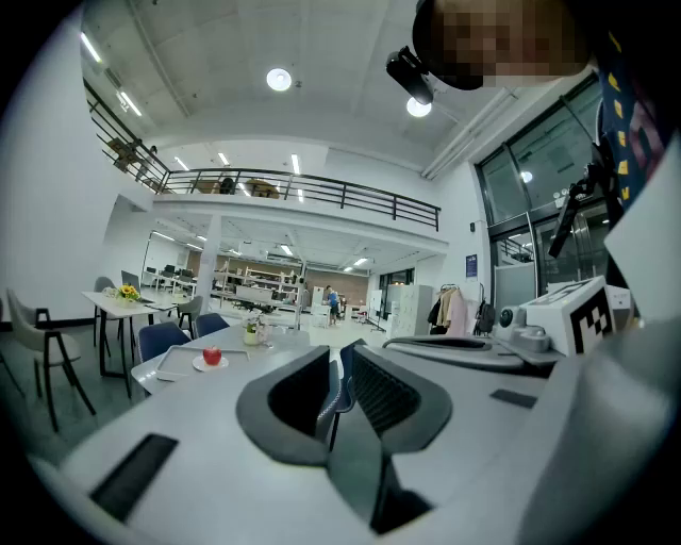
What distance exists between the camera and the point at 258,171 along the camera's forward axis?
319.4 cm

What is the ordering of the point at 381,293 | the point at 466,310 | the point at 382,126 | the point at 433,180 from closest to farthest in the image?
the point at 466,310 < the point at 382,126 < the point at 433,180 < the point at 381,293

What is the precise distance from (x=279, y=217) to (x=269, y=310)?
11.437 feet

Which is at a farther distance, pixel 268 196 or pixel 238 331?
pixel 268 196

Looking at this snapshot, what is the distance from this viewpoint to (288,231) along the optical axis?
13.269 feet

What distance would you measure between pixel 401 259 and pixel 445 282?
68.93 inches

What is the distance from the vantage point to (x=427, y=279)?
13.668ft

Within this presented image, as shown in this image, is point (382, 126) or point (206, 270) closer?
point (206, 270)

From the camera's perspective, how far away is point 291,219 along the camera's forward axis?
3.020 meters

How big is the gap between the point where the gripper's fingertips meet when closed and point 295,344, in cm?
107.9

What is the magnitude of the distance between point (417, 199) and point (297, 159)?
3.727 meters

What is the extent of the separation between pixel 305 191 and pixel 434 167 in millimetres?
3527

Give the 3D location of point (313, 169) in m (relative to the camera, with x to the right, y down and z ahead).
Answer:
(-0.847, -3.190, 4.633)

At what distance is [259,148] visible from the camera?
3821mm

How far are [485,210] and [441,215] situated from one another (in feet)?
4.201

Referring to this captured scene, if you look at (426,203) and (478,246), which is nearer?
(478,246)

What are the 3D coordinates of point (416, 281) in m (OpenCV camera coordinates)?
(2.348, 0.380, 4.630)

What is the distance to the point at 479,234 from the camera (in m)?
2.602

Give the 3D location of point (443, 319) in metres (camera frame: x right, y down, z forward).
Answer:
(1.962, 0.966, 2.672)

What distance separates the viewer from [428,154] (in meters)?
3.719

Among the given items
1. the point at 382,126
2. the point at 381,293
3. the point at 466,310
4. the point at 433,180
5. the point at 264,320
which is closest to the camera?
the point at 264,320

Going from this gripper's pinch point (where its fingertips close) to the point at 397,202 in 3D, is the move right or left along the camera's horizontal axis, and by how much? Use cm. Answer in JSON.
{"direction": "right", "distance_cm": 140.7}

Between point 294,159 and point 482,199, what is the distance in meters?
5.132

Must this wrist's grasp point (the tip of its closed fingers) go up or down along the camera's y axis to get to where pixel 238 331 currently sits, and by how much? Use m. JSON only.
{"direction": "down", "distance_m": 0.410}

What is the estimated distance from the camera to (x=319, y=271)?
6.671 metres

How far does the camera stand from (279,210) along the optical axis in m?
2.999

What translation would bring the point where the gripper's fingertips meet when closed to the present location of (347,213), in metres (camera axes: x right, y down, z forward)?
(0.146, -1.191, 3.054)
